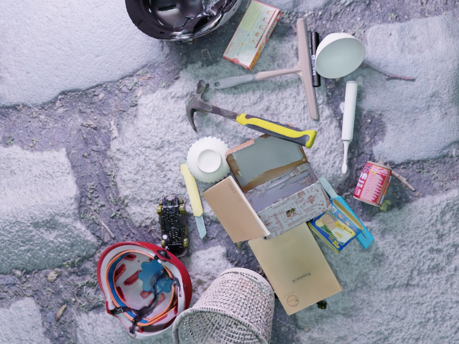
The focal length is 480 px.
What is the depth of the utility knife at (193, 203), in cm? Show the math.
Edge pixels: (183, 158), (205, 235)
Real size parallel to the image plane ≈ 20.1 cm
Size in the image = √((205 - 183)² + (235 - 158)²) = 80 px
Distance from the camera = focal length · real size / size in the image = 480 · 20.1 / 80 = 120.6 cm
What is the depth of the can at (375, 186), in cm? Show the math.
Edge pixels: (379, 164), (366, 203)
Real size parallel to the image plane ≈ 9.6 cm
Size in the image = √((379 - 366)² + (203 - 164)²) = 41 px
Distance from the camera = focal length · real size / size in the image = 480 · 9.6 / 41 = 112.4 cm
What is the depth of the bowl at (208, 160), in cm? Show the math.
Edge pixels: (208, 136), (208, 183)
Real size parallel to the image plane ≈ 11.4 cm
Size in the image = 183 - 136 = 47 px
Distance from the camera = focal length · real size / size in the image = 480 · 11.4 / 47 = 116.4 cm
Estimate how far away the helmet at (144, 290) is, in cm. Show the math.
Edge pixels: (144, 242), (144, 339)
Real size parallel to the image plane ≈ 23.6 cm
Size in the image = 339 - 242 = 97 px
Distance from the camera = focal length · real size / size in the image = 480 · 23.6 / 97 = 116.8 cm
